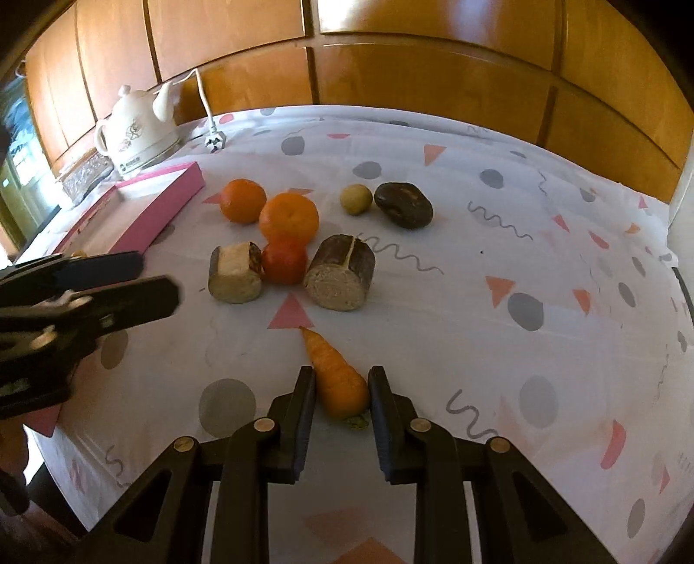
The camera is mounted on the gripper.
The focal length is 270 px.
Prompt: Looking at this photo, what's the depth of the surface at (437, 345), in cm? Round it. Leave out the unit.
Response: 14

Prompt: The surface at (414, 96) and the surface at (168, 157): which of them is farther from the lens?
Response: surface at (168, 157)

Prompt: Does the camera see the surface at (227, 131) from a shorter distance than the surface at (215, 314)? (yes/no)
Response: no

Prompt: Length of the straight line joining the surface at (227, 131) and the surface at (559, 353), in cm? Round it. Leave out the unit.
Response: 55

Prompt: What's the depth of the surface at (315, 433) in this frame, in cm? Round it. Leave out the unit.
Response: 11

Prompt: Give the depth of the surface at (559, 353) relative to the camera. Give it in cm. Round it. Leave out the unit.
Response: 12

